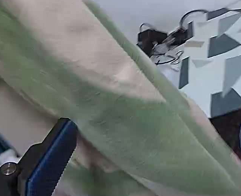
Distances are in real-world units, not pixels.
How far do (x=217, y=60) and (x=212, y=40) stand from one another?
0.12 meters

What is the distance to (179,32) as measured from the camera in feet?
2.76

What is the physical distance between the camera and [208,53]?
61.5 centimetres

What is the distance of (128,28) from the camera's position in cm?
99.7

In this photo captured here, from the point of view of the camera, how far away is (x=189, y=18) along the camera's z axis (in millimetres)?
867

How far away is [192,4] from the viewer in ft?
2.75

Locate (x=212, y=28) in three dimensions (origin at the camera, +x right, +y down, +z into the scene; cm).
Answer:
(30.8, -22.8, 70.8)

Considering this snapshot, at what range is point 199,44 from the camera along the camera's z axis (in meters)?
0.69

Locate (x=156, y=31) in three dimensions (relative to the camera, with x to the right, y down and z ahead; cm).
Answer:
(14.1, -25.9, 87.4)

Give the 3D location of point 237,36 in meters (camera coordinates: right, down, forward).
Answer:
(0.330, -0.168, 0.576)

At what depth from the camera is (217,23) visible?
2.362 ft

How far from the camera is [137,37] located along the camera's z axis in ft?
3.31

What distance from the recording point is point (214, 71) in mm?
531
